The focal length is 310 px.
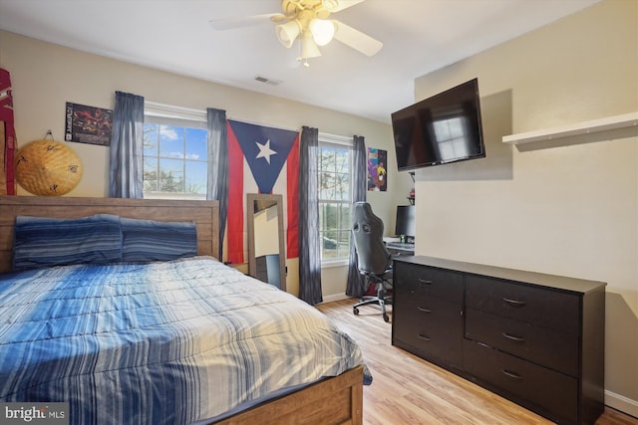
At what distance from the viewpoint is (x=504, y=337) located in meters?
2.01

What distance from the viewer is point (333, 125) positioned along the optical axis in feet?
13.6

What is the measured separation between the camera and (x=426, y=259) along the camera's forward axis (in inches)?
110

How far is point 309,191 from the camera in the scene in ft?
12.5

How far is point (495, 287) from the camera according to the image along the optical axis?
6.78ft

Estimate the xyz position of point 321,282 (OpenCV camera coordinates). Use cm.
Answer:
(3, 90, 404)

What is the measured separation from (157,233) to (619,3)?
3.58 m

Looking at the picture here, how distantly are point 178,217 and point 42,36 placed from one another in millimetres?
1703

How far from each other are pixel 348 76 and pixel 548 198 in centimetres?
202

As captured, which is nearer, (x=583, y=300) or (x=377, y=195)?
(x=583, y=300)

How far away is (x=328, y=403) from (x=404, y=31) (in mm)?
2440

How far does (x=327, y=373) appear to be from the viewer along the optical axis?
1285mm

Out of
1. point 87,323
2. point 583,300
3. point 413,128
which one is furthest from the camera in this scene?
point 413,128

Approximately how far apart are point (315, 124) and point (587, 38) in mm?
2632

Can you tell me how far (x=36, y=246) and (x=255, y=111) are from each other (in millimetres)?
2280

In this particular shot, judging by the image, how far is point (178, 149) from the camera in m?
3.13

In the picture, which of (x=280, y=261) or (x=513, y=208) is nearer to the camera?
(x=513, y=208)

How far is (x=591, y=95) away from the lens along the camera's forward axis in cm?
204

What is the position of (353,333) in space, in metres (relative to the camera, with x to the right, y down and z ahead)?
(0.33, 1.18, 3.05)

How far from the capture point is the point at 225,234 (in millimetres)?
3256

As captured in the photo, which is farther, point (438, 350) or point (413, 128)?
point (413, 128)

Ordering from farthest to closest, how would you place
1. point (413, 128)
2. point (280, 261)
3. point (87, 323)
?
point (280, 261), point (413, 128), point (87, 323)

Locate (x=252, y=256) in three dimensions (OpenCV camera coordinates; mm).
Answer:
(-720, 476, 3400)
